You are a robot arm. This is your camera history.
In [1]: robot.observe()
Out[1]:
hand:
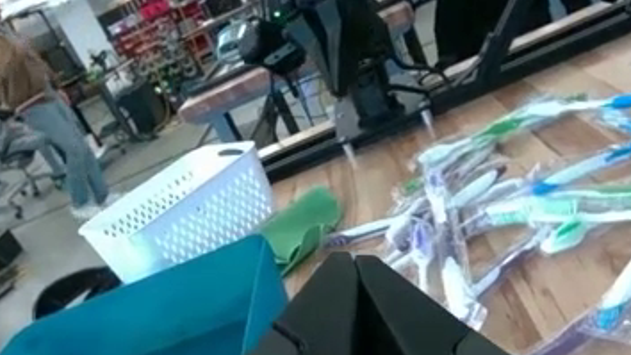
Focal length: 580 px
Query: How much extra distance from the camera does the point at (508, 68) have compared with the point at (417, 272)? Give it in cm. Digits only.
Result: 30.8
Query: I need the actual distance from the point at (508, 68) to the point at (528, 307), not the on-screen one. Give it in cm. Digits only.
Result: 45.9
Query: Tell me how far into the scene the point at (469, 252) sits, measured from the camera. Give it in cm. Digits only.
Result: 44.5
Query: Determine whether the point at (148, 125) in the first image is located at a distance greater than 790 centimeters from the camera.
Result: no
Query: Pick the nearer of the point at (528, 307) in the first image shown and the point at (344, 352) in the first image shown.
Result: point at (344, 352) in the first image shown
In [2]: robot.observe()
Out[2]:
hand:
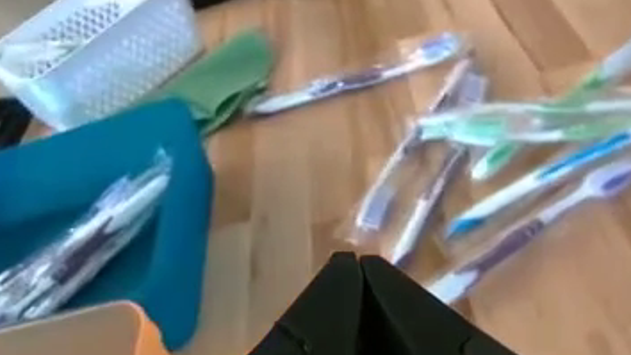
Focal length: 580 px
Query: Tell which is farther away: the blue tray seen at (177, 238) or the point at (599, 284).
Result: blue tray seen at (177, 238)
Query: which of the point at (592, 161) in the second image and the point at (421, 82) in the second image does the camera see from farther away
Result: point at (421, 82) in the second image
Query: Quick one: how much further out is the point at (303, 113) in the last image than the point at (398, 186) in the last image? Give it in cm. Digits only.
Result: 10.0
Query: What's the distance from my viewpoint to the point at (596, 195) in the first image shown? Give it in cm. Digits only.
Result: 41.2
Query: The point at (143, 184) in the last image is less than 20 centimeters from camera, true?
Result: no
